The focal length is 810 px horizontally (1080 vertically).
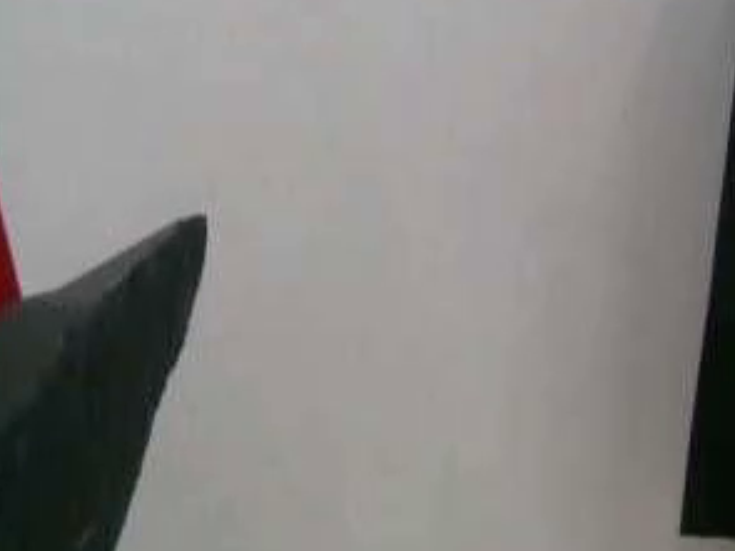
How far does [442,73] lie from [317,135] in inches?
3.14

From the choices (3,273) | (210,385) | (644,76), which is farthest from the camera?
(3,273)

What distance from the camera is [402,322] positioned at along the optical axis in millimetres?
511

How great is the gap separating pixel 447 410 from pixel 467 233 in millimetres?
92

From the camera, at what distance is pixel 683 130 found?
17.75 inches

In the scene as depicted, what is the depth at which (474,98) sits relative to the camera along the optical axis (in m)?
0.47

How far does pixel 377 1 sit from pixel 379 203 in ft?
0.30

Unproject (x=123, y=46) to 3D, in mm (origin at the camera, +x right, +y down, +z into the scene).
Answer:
(-140, -101, 489)

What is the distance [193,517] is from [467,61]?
30.2cm

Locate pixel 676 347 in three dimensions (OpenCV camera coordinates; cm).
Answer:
(19.4, 3.4, 48.7)

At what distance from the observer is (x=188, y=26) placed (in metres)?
0.48

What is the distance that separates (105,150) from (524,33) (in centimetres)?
25.8

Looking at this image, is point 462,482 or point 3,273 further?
point 3,273

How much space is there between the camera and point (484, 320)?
0.50 m

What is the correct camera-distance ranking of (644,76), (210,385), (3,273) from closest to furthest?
(644,76) < (210,385) < (3,273)

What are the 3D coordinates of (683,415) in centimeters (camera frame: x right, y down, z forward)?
(20.4, 6.7, 49.9)

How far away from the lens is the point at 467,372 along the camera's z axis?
0.51 m

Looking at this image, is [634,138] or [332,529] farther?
[332,529]

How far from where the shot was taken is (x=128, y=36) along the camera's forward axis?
48.7cm

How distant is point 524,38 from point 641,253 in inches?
4.76

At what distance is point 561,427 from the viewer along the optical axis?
1.684ft

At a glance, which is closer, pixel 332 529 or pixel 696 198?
pixel 696 198

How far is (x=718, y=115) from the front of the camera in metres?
0.45
